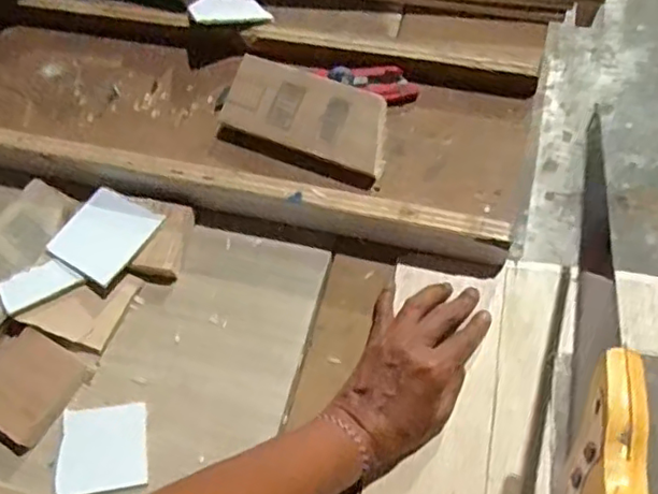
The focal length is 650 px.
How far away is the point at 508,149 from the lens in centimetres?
50.9

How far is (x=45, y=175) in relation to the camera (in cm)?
53.7

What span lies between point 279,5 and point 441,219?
274 millimetres

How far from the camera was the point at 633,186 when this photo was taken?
133.8 centimetres

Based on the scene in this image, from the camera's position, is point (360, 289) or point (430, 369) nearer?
point (430, 369)

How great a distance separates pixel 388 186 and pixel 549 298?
5.79 inches

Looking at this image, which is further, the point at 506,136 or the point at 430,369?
the point at 506,136

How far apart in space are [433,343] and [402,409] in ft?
0.171

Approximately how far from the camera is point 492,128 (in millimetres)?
518

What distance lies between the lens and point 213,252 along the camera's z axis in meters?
0.514

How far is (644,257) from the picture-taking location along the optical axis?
1.325m

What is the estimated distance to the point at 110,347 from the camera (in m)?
0.491

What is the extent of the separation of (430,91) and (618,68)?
1123 millimetres

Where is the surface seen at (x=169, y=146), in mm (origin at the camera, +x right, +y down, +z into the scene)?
(-133, -84, 542)

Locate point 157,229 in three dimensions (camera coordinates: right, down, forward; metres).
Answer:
(-0.136, -0.014, 0.515)

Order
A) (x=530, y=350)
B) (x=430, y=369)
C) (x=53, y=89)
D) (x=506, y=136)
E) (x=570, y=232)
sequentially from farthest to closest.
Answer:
(x=570, y=232) → (x=53, y=89) → (x=506, y=136) → (x=530, y=350) → (x=430, y=369)

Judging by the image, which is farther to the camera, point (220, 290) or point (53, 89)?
point (53, 89)

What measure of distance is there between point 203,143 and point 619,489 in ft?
1.306

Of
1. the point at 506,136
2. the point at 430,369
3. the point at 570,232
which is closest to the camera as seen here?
the point at 430,369

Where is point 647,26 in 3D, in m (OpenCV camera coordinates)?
(0.733, -0.508, 1.495)

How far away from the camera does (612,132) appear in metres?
1.399

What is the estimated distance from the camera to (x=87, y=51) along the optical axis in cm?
58.7

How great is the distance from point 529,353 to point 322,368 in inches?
5.82
